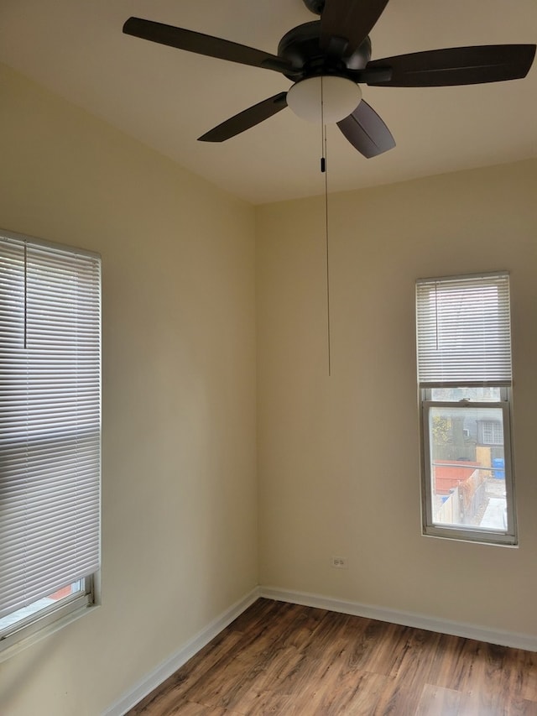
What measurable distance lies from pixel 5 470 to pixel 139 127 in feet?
5.77

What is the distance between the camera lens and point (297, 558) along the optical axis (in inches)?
150

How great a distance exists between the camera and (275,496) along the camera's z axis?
12.7ft

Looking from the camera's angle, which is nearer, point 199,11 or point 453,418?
point 199,11

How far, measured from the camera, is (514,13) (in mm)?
1839

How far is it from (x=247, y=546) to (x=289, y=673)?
3.35ft

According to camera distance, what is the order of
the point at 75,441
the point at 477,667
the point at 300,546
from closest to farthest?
the point at 75,441, the point at 477,667, the point at 300,546

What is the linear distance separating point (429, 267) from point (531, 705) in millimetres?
2442

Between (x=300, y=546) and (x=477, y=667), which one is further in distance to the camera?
(x=300, y=546)

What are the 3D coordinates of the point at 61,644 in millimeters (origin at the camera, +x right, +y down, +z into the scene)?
(-897, 1241, 2289)

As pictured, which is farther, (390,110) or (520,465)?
(520,465)

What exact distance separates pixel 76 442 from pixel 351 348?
1965 mm

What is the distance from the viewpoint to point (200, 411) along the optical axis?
10.9 feet

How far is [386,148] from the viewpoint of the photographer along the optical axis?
222 cm

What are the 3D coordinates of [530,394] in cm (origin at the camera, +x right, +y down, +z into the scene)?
(155, 21, 312)

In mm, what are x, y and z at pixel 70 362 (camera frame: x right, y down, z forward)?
(-884, 19, 2361)

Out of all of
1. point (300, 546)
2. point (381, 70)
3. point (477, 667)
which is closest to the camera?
point (381, 70)

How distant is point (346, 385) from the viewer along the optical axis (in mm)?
3654

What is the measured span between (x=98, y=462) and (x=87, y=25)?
179 cm

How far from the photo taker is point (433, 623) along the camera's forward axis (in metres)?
3.33

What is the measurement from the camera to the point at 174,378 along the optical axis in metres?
3.08

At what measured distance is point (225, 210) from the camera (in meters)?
3.63

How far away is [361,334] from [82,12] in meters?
2.43
